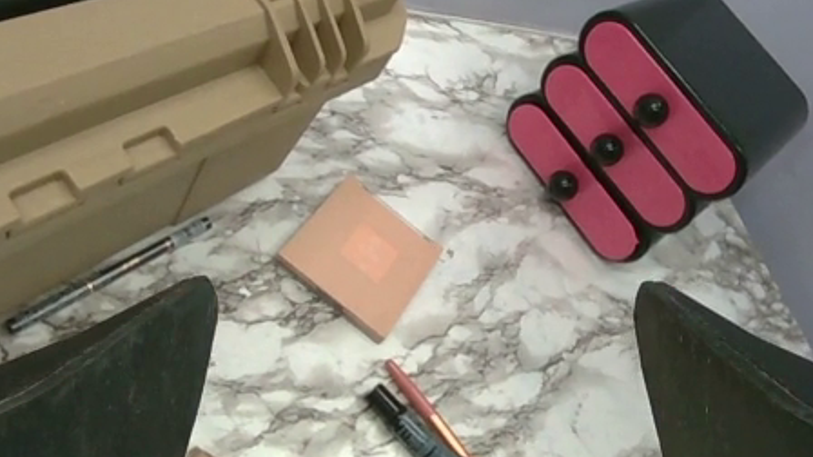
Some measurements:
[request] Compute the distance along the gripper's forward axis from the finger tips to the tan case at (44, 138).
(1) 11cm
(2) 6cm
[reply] 1
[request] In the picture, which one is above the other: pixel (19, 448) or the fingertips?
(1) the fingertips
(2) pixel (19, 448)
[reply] 1
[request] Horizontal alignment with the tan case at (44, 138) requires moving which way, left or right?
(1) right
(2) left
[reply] 2
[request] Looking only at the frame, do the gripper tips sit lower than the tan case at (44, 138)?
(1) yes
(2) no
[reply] 1
